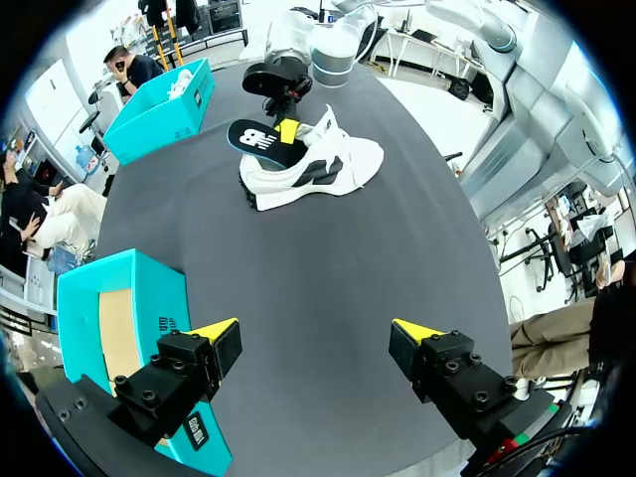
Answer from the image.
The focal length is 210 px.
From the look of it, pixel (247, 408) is 25 cm from the camera.
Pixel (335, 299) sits 33 cm from the camera.
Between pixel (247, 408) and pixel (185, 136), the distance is 65 cm.
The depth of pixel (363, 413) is 26 cm.
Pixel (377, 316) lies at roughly 32 cm from the camera.
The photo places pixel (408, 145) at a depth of 48 cm.
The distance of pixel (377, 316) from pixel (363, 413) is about 18 cm.
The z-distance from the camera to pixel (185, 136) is 45 cm.
